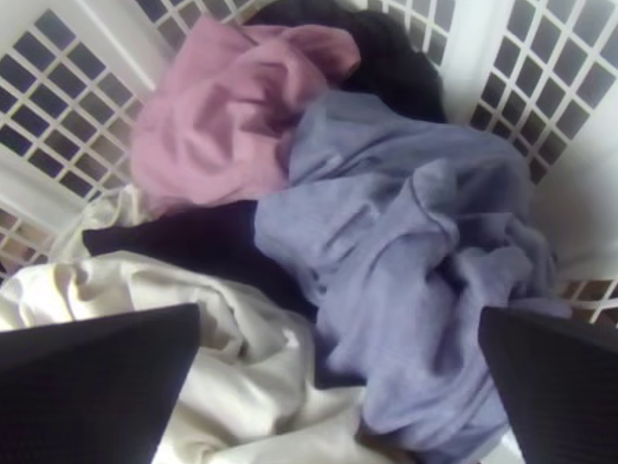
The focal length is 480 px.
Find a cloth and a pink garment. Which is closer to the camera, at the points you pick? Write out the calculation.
Cloth: at (396, 229), depth ~ 19.8 cm
Pink garment: at (247, 74), depth ~ 30.2 cm
Compare the depths: 19.8 < 30.2
Answer: cloth
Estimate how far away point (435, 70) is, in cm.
37.0
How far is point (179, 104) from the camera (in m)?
0.309
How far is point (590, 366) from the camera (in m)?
0.066
